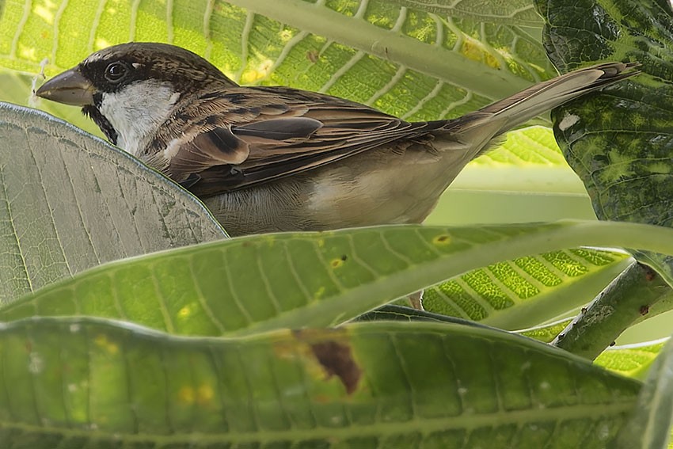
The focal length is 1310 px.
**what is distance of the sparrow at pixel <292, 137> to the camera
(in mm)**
329 millimetres

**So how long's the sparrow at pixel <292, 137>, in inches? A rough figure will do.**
6 inches

